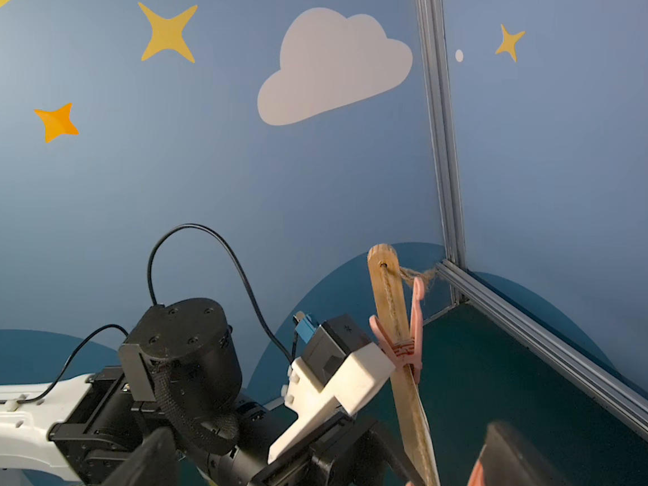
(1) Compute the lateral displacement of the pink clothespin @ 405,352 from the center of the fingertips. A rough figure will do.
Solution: Close to 2 inches to the right.
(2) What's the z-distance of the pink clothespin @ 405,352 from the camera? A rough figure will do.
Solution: It's roughly 9 inches from the lens.
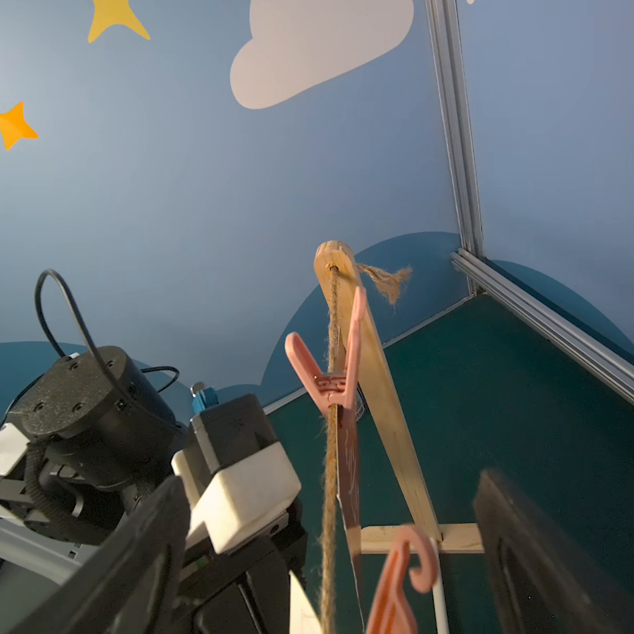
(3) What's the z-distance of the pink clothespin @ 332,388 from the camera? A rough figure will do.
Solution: It's roughly 7 inches from the lens.
